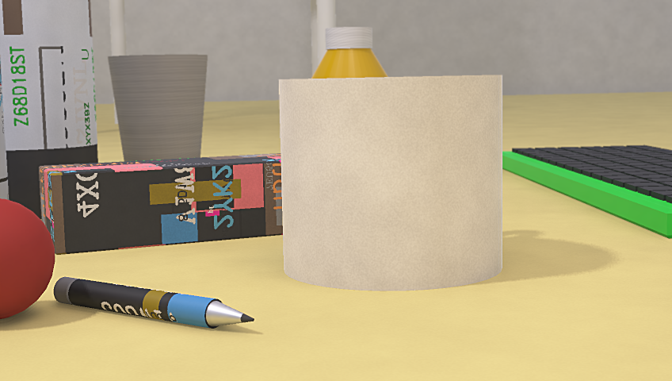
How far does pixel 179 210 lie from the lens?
45.1 cm

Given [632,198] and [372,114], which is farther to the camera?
[632,198]

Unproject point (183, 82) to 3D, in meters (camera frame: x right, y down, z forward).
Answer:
(-0.102, -0.072, 0.640)

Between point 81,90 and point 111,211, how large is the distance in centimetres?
14.6

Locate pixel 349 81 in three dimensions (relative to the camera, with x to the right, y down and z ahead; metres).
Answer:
(0.005, -0.039, 0.339)

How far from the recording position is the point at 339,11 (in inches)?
142.67

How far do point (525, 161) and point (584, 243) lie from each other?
0.902ft

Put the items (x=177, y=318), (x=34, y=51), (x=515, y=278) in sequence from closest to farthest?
(x=177, y=318) → (x=515, y=278) → (x=34, y=51)

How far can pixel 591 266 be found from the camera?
0.382m

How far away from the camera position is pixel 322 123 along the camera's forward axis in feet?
1.137

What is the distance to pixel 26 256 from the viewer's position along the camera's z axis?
302 millimetres

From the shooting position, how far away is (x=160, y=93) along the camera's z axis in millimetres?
634

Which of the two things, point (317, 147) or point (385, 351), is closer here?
point (385, 351)

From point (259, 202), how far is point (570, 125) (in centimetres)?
105.6

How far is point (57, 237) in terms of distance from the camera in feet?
1.411

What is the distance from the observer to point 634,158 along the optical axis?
668 millimetres

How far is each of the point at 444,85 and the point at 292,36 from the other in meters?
3.337

